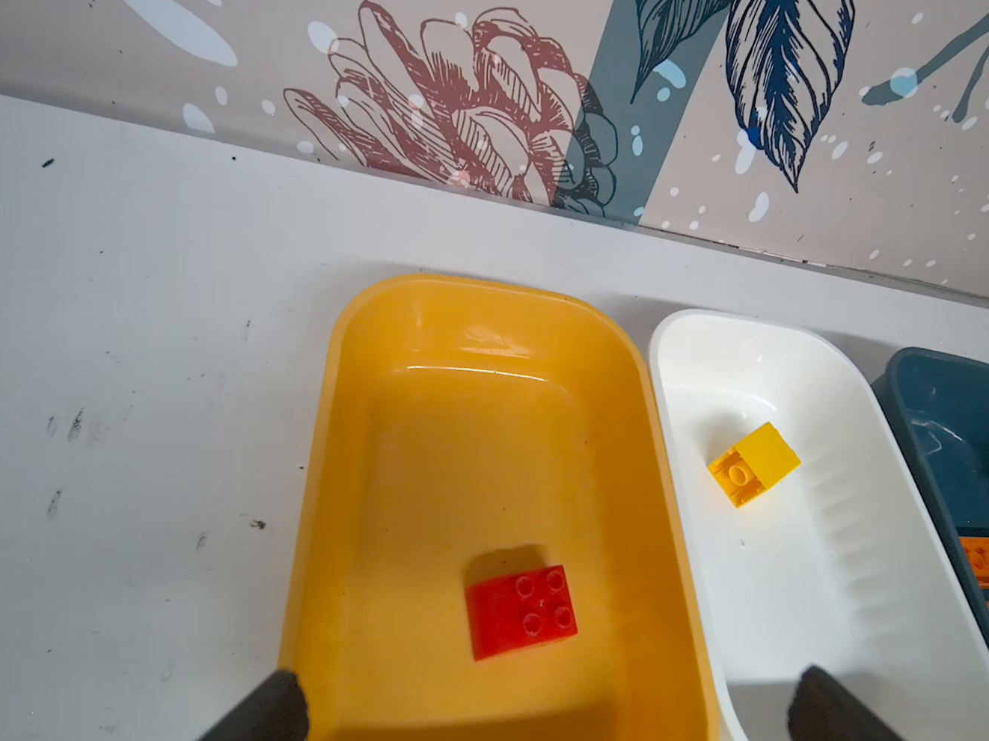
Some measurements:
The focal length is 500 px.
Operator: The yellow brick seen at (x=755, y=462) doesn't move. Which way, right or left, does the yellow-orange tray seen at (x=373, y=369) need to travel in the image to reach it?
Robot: Right.
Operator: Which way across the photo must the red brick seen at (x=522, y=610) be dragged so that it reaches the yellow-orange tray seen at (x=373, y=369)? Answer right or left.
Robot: Left.
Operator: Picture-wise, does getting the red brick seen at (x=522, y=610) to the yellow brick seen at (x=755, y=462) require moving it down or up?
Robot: Up.
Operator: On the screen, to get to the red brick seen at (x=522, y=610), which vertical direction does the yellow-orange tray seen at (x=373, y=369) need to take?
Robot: Down.
